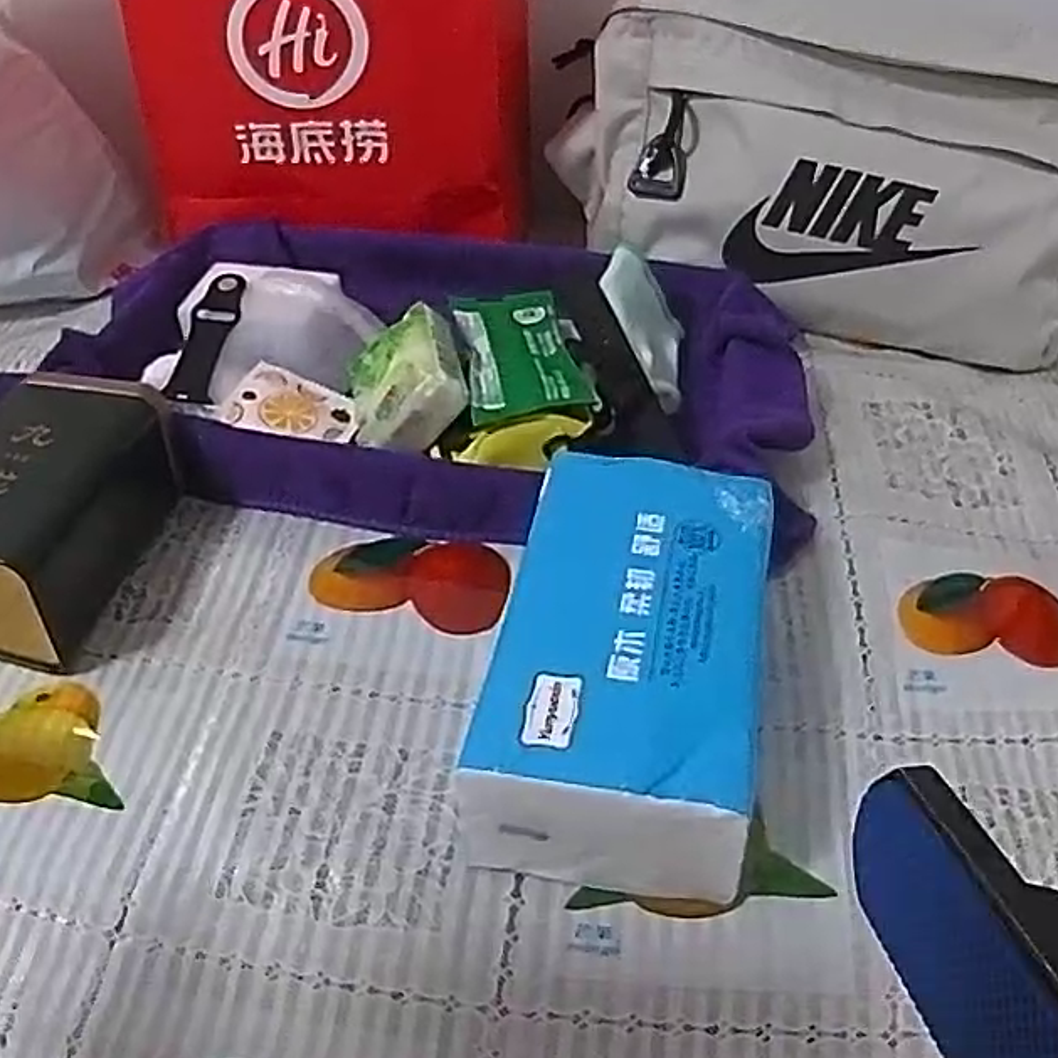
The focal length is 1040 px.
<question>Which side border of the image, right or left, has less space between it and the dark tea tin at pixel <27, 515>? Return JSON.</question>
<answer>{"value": "left"}</answer>
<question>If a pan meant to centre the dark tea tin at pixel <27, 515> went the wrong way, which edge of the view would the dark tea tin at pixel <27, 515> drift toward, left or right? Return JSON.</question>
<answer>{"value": "left"}</answer>
